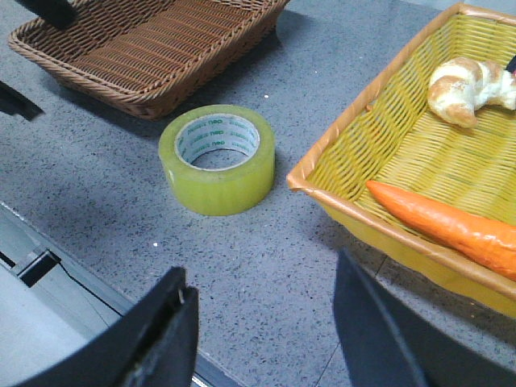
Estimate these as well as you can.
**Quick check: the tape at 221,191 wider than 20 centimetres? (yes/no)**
No

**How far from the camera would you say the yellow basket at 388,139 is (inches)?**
Roughly 16.1 inches from the viewpoint.

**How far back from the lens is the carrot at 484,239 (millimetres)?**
About 297 millimetres.

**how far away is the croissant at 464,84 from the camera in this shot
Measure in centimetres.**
About 41.9 centimetres.

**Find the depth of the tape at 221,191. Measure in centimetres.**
Approximately 35.5 centimetres.

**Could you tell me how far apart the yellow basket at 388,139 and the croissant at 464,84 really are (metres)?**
roughly 0.102 metres

